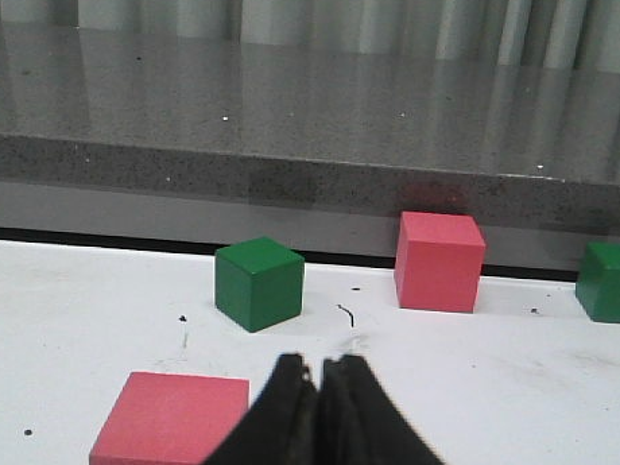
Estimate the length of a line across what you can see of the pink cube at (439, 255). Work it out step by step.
Real size: about 7.8 cm
Edges: (436, 308), (443, 214)
Size in pixels = sqrt((443 - 436)^2 + (308 - 214)^2) = 94 px
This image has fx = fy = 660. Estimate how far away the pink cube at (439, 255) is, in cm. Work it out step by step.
Depth = focal length * real size / size in pixels = 660 * 7.8 / 94 = 54.8 cm
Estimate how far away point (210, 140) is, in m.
0.58
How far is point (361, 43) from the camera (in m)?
1.13
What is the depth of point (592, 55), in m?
1.15
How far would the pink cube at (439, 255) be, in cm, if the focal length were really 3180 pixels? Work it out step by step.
Depth = focal length * real size / size in pixels = 3180 * 7.8 / 94 = 263.9 cm
